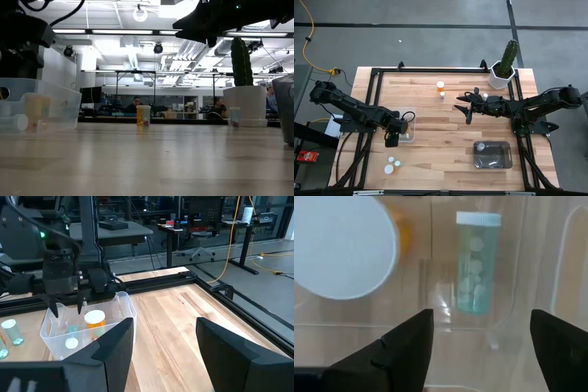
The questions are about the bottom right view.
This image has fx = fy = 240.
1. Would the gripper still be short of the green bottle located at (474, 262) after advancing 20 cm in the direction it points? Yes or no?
No.
